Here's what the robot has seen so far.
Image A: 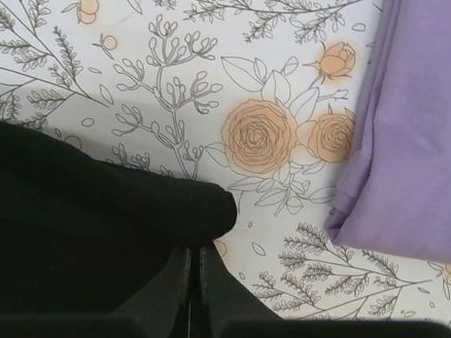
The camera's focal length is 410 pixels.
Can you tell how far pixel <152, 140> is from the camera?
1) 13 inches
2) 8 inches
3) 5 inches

2

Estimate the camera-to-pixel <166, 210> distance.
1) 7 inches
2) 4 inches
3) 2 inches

1

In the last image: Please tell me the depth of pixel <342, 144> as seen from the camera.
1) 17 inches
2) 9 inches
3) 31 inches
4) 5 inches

2

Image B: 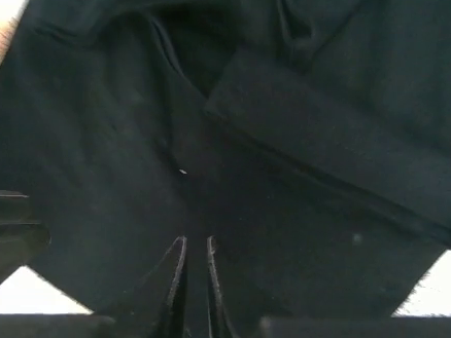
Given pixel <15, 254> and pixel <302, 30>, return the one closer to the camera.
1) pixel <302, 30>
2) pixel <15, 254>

2

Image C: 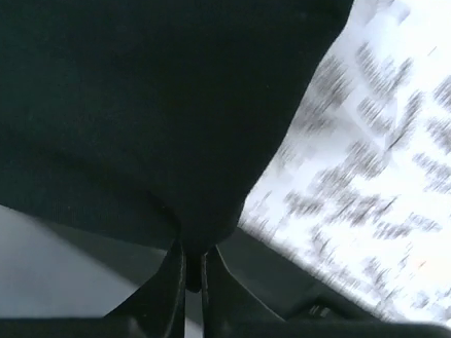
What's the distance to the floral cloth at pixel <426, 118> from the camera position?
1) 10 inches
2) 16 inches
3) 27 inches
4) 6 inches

4

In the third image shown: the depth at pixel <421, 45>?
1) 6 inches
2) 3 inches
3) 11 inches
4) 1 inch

1

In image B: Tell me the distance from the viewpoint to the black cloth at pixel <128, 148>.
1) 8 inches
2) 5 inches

1

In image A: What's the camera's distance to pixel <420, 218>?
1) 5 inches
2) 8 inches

2

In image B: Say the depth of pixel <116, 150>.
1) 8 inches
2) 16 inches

1

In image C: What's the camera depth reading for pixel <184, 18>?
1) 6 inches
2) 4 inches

1

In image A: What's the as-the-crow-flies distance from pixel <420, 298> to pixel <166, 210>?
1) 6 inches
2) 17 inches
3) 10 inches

1

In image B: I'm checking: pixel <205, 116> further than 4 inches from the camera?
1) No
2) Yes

2

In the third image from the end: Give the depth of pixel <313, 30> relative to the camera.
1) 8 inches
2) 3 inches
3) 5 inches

1

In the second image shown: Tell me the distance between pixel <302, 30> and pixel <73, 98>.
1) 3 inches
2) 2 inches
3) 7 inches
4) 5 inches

4

